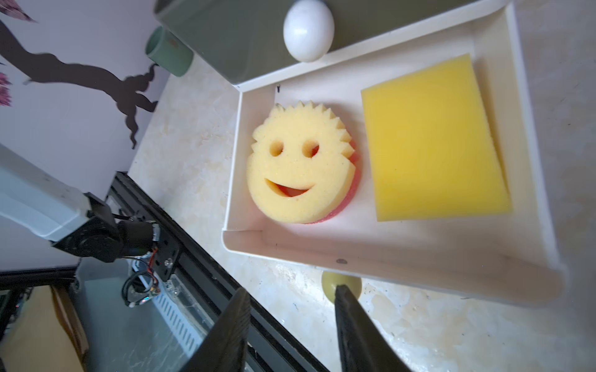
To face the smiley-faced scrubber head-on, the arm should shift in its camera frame up.
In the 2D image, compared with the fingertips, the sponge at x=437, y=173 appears higher.
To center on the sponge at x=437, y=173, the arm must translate right.
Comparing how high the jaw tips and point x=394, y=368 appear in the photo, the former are higher.
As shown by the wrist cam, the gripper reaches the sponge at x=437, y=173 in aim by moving up.
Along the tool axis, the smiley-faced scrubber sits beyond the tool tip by 4 in.
